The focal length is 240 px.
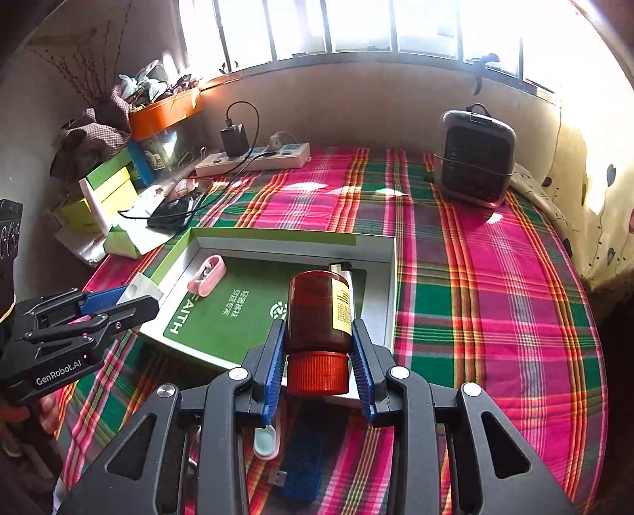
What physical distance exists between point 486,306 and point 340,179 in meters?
0.290

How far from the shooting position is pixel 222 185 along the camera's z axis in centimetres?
42.8

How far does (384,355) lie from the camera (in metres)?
0.090

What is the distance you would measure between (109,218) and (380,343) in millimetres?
570

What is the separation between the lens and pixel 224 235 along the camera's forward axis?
26.8 centimetres

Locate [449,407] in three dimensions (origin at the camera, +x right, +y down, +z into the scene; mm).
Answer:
(45, 47, 63)

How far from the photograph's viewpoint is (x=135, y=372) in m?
0.182

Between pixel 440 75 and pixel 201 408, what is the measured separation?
0.577m

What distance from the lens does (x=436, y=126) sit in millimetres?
407

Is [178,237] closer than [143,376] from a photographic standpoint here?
No

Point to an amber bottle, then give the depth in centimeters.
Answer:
(320,309), 10.8 centimeters

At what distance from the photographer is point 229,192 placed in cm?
40.1

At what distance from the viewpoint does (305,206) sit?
1.093 feet

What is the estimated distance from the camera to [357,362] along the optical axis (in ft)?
0.310

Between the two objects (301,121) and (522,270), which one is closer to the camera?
(522,270)

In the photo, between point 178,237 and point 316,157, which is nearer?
point 178,237

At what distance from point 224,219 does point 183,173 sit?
348 millimetres

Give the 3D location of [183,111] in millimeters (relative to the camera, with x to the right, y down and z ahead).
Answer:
(-344, -403, 473)
